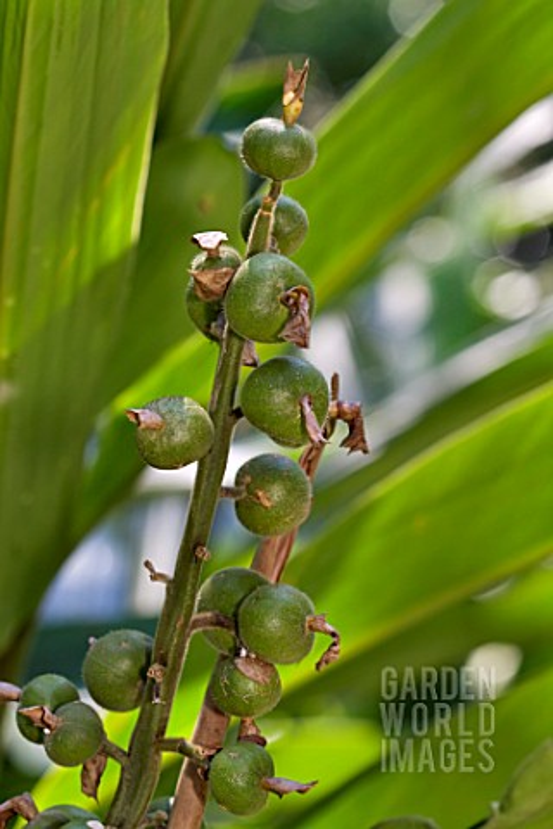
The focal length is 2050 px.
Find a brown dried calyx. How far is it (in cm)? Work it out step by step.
Location: (213, 265)
Edge pixels: (209, 301), (215, 230)
Size in pixels = √((215 - 209)² + (301 - 230)²) = 71 px
Real size ≈ 1.2 cm
Depth = focal length × real size / size in pixels = 2050 × 1.2 / 71 = 34.6 cm
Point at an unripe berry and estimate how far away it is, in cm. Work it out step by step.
Location: (284, 399)
Edge pixels: (270, 436), (299, 360)
Size in pixels = √((299 - 270)² + (436 - 360)²) = 81 px
Real size ≈ 1.4 cm
Depth = focal length × real size / size in pixels = 2050 × 1.4 / 81 = 35.4 cm
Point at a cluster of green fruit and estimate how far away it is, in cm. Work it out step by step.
Location: (265, 477)
Edge pixels: (249, 814), (275, 120)
Size in pixels = √((275 - 249)² + (814 - 120)²) = 694 px
Real size ≈ 12.1 cm
Depth = focal length × real size / size in pixels = 2050 × 12.1 / 694 = 35.7 cm
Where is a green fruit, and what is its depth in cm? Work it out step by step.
Location: (263, 296)
Edge pixels: (241, 335), (286, 258)
Size in pixels = √((286 - 241)² + (335 - 258)²) = 89 px
Real size ≈ 1.5 cm
Depth = focal length × real size / size in pixels = 2050 × 1.5 / 89 = 34.6 cm
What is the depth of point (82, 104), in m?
0.470
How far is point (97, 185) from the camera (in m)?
0.488
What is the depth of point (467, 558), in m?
0.523
